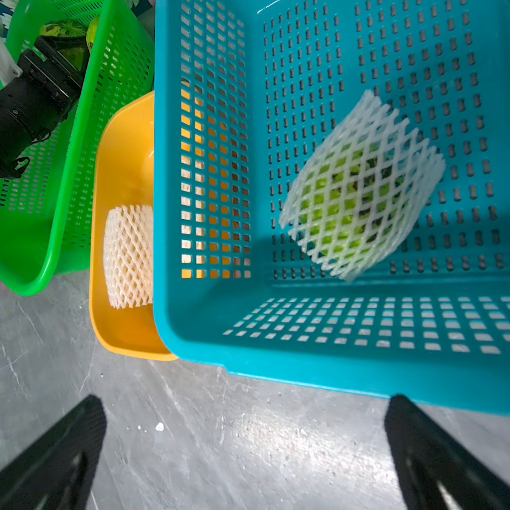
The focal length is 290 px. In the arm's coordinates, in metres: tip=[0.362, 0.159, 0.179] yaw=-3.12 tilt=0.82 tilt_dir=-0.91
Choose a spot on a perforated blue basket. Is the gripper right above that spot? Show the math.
Perforated blue basket: at (485, 321)
Spot straight below the gripper: (302, 373)
Gap right in the picture ≈ 0.081 m
Gap up in the picture ≈ 0.025 m
Picture right, in the arm's axes = (cos(yaw), sin(yaw)) = (cos(-3.12), sin(-3.12)) = (-1.000, -0.022)
Picture up, in the arm's axes = (-sin(yaw), cos(yaw)) = (0.022, -1.000)
Move = gap right · picture right + gap up · picture up = 0.081 · (-1.000, -0.022) + 0.025 · (0.022, -1.000) = (-0.080, -0.027) m
Goal = tip + move = (0.362, 0.159) + (-0.080, -0.027) = (0.282, 0.132) m
Length of the move = √((-0.080)² + (-0.027)²) = 0.084 m
Lined up (within 0.02 m)? 0.084 ≥ 0.02, so no
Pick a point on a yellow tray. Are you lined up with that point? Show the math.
Yellow tray: at (123, 177)
Spot straight below the gripper: (302, 373)
Gap right in the picture ≈ -0.244 m
Gap up in the picture ≈ 0.171 m
Picture right, in the arm's axes = (cos(yaw), sin(yaw)) = (cos(-3.12), sin(-3.12)) = (-1.000, -0.022)
Picture up, in the arm's axes = (-sin(yaw), cos(yaw)) = (0.022, -1.000)
Move = gap right · picture right + gap up · picture up = -0.244 · (-1.000, -0.022) + 0.171 · (0.022, -1.000) = (0.248, -0.166) m
Goal = tip + move = (0.362, 0.159) + (0.248, -0.166) = (0.610, -0.007) m
Length of the move = √(0.248² + (-0.166)²) = 0.298 m
Lined up (within 0.02 m)? 0.298 ≥ 0.02, so no
